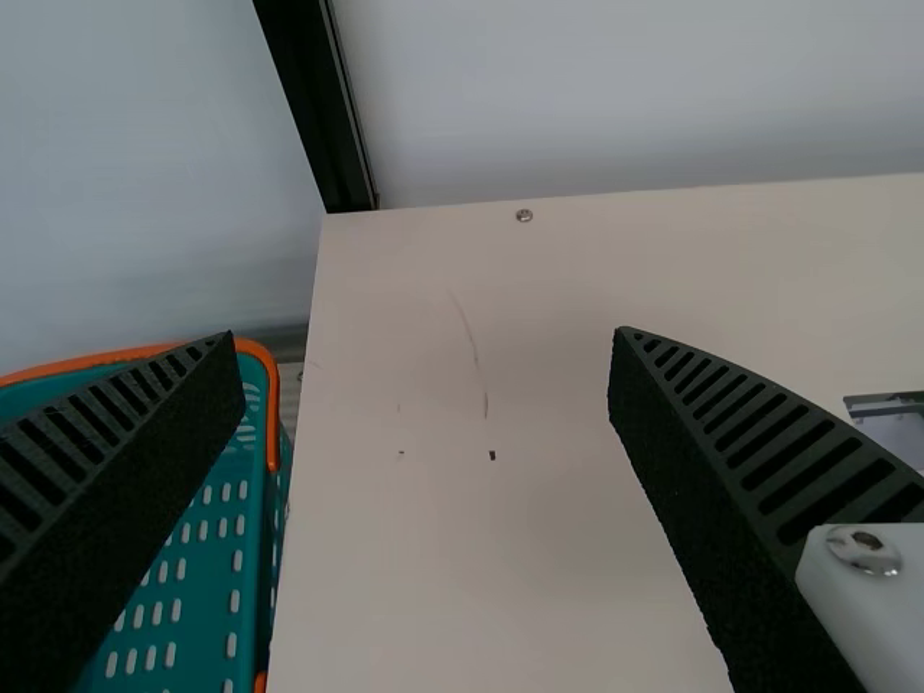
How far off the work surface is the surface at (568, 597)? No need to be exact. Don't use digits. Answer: Zero centimetres
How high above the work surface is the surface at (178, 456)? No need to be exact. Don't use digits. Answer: Twenty-five centimetres
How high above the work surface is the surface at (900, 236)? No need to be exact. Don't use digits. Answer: Zero centimetres
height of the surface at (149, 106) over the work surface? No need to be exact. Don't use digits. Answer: Eight centimetres
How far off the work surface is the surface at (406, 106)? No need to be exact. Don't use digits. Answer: Six centimetres
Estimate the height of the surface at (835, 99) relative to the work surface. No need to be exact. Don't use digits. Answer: Four centimetres
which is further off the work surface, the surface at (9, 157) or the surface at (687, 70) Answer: The surface at (687, 70)
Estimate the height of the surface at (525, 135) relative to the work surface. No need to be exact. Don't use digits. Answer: Three centimetres
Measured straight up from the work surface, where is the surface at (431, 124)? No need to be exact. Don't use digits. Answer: Four centimetres
